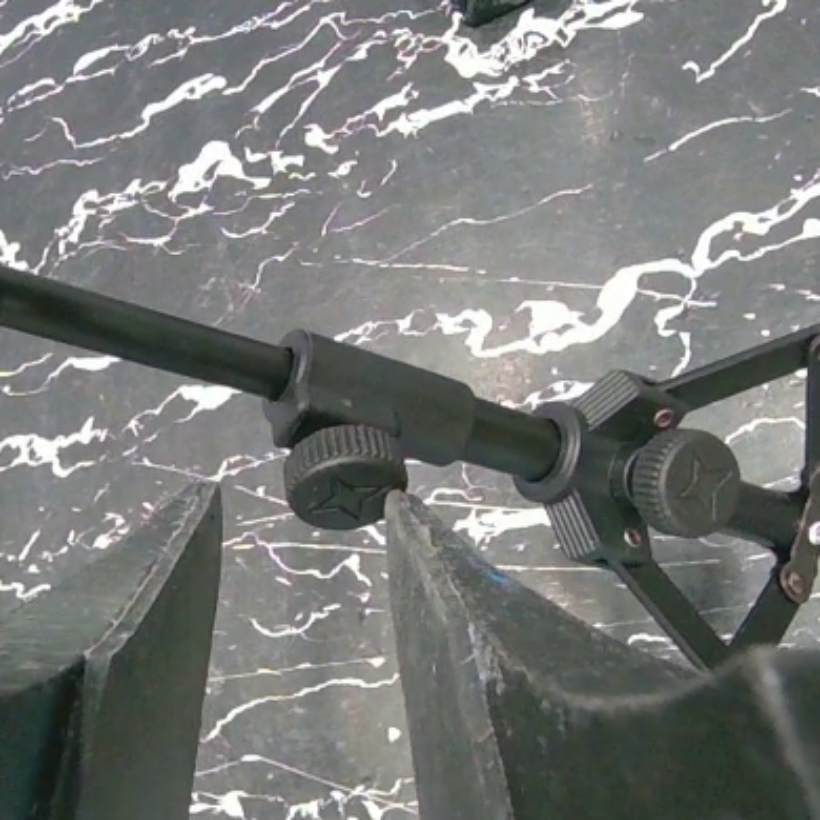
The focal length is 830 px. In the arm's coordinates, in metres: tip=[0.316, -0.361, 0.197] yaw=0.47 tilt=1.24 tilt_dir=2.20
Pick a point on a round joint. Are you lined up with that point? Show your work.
Round joint: at (343, 469)
Going straight down, the gripper lands at: (306, 511)
Gap right in the picture ≈ 0.009 m
Gap up in the picture ≈ 0.006 m
Picture right, in the arm's axes = (cos(yaw), sin(yaw)) = (cos(0.47), sin(0.47)) = (0.892, 0.453)
Picture up, in the arm's axes = (-sin(yaw), cos(yaw)) = (-0.453, 0.892)
Move = gap right · picture right + gap up · picture up = 0.009 · (0.892, 0.453) + 0.006 · (-0.453, 0.892) = (0.005, 0.009) m
New position = tip + move = (0.316, -0.361) + (0.005, 0.009) = (0.321, -0.352) m
Length of the move = √(0.005² + 0.009²) = 0.010 m
Lined up (within 0.02 m)? 0.010 < 0.02, so yes
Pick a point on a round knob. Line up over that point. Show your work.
Round knob: at (686, 474)
Going straight down, the gripper lands at: (306, 511)
Gap right in the picture ≈ 0.065 m
Gap up in the picture ≈ 0.011 m
Picture right, in the arm's axes = (cos(yaw), sin(yaw)) = (cos(0.47), sin(0.47)) = (0.892, 0.453)
Picture up, in the arm's axes = (-sin(yaw), cos(yaw)) = (-0.453, 0.892)
Move = gap right · picture right + gap up · picture up = 0.065 · (0.892, 0.453) + 0.011 · (-0.453, 0.892) = (0.053, 0.039) m
New position = tip + move = (0.316, -0.361) + (0.053, 0.039) = (0.369, -0.322) m
Length of the move = √(0.053² + 0.039²) = 0.066 m
Lined up before moving (within 0.02 m)? 0.066 ≥ 0.02, so no
